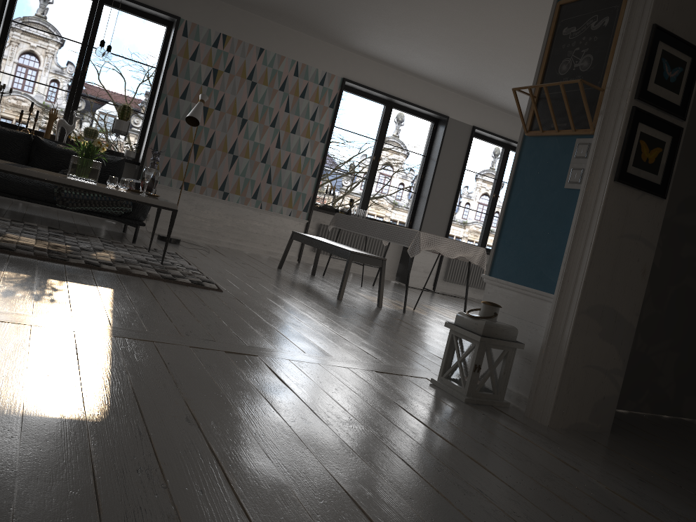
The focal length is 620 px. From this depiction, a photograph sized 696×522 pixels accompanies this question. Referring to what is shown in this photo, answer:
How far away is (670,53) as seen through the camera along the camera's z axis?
114 inches

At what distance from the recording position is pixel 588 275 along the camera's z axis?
2889mm

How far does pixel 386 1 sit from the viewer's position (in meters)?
6.21

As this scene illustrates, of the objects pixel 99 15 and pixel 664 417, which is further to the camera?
pixel 99 15

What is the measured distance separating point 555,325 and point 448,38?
4.83 m

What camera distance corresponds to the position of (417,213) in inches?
372

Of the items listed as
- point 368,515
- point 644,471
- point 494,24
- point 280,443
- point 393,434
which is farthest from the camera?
point 494,24

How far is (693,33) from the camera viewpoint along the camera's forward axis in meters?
2.95

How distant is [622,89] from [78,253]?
3597 millimetres

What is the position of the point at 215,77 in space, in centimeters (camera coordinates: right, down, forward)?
(-167, -231, 768)

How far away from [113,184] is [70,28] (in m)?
34.1

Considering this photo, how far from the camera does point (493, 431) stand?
2.61 meters

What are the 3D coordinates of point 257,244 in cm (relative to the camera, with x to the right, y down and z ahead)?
(-120, -22, 828)

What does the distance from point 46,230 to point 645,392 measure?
15.3 ft

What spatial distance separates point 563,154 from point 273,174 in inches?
217

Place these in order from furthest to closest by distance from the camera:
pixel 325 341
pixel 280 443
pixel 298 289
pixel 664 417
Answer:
pixel 298 289, pixel 664 417, pixel 325 341, pixel 280 443

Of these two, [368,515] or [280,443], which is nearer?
[368,515]

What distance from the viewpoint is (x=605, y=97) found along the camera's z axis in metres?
2.92

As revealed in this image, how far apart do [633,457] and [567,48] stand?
6.74 feet

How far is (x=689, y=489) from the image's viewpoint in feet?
8.22

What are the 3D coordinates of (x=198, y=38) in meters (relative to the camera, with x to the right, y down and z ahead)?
(-1.85, -2.75, 7.51)

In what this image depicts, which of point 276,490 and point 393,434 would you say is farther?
point 393,434

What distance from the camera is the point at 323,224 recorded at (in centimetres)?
890
